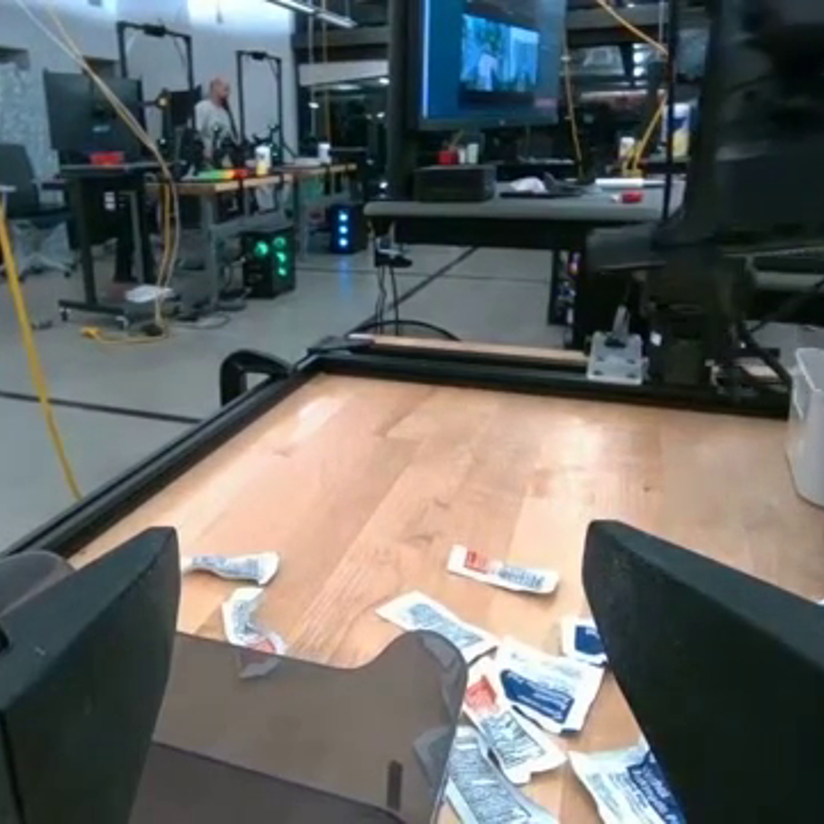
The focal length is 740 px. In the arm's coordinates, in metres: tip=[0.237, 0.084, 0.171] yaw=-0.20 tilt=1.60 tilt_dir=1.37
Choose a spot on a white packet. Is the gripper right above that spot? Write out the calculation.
White packet: pixel (417, 614)
Spot straight below the gripper: below the picture
Error right in the picture ≈ 0.044 m
Error up in the picture ≈ 0.246 m
Picture right, in the arm's axes = (cos(yaw), sin(yaw)) = (cos(-0.20), sin(-0.20)) = (0.980, -0.199)
Picture up, in the arm's axes = (-sin(yaw), cos(yaw)) = (0.199, 0.980)
Move = error right * picture right + error up * picture up = 0.044 * (0.980, -0.199) + 0.246 * (0.199, 0.980) = (0.092, 0.232) m
New position = tip + move = (0.237, 0.084) + (0.092, 0.232) = (0.329, 0.316) m
Distance to move = sqrt(0.092^2 + 0.232^2) = 0.250 m
Lined up (within 0.02 m)? 0.250 >= 0.02, so no
